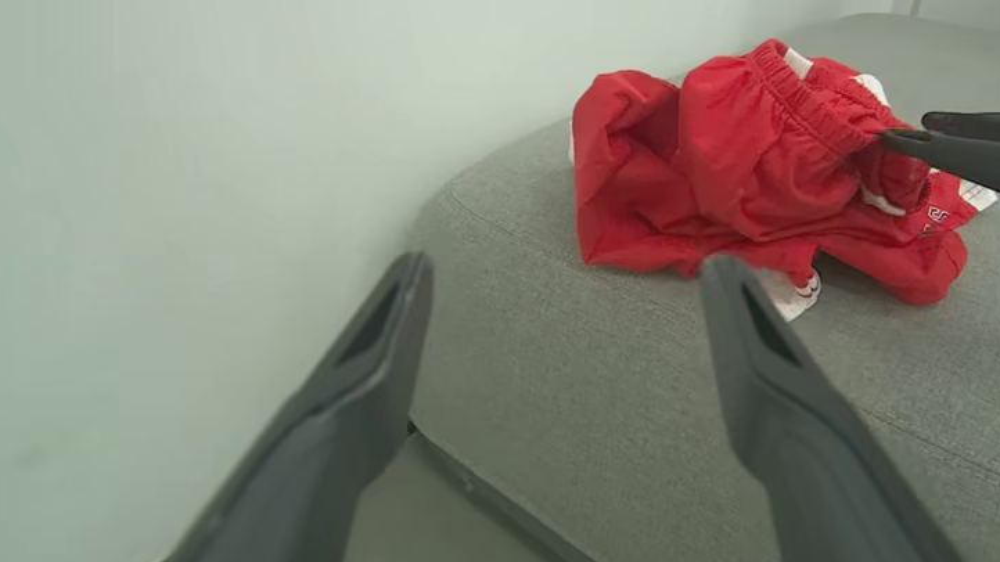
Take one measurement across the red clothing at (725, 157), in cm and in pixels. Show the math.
Actual size ≈ 22.8 cm
Edges: (573, 139), (957, 186)
Size in the image = √((957 − 573)² + (186 − 139)²) = 387 px
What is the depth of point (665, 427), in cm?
41.6
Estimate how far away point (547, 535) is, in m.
0.530
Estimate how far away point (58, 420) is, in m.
0.420
